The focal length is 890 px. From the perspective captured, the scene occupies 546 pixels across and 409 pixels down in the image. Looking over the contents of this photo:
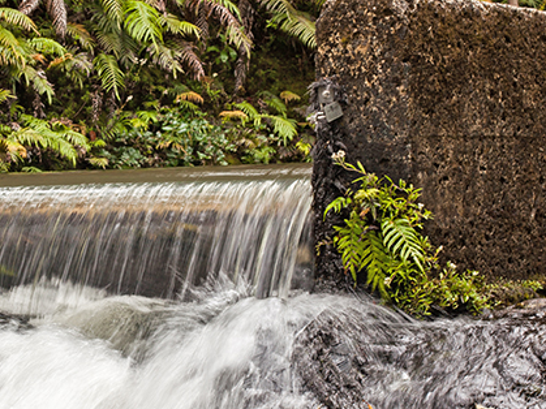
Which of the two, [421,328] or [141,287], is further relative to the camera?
[141,287]

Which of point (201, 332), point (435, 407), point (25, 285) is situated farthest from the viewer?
point (25, 285)

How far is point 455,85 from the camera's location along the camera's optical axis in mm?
3992

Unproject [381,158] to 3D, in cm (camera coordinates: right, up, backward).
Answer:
(43, 18, -386)

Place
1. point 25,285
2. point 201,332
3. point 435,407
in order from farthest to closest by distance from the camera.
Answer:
1. point 25,285
2. point 201,332
3. point 435,407

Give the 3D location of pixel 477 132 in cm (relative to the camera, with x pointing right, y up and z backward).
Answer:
(86, 30, -406)

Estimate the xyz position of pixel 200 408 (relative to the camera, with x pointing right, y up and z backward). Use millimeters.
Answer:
(-267, -753, -3258)

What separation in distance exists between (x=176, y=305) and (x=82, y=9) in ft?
26.2

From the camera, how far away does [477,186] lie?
13.2 ft

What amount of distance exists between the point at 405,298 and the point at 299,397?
2.75 feet

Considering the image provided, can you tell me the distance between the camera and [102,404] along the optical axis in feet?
11.3

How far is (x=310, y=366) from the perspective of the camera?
10.8ft

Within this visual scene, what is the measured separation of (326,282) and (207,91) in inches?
322

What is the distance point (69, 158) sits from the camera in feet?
31.0

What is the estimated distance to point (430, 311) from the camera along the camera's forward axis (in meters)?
3.79

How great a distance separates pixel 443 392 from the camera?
317 centimetres

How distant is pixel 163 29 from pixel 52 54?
63.8 inches

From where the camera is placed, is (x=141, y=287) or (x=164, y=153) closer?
(x=141, y=287)

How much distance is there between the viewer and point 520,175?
13.7 ft

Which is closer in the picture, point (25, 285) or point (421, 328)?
point (421, 328)

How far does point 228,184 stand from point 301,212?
0.61 meters

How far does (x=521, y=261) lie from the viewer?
4.15 m

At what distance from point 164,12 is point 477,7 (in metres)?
7.99
